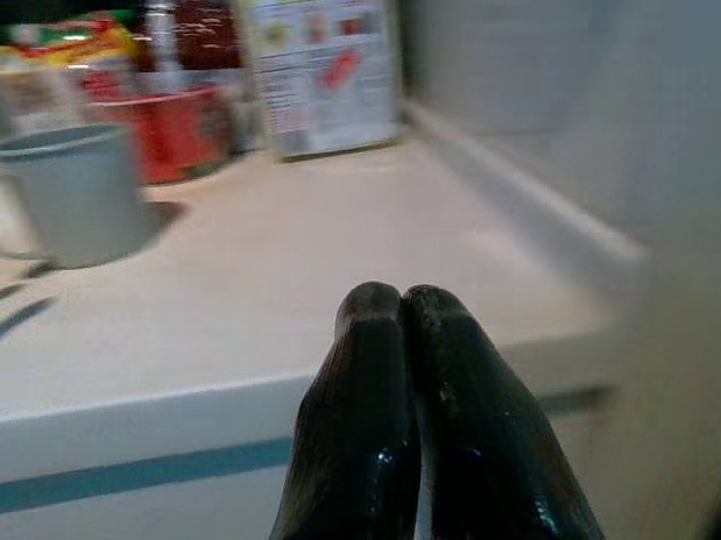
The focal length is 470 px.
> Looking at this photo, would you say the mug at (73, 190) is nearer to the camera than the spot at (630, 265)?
no
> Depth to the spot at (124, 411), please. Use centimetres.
19.2 cm.
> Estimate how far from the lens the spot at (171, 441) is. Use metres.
Around 0.201 m.
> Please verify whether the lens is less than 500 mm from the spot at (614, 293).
yes
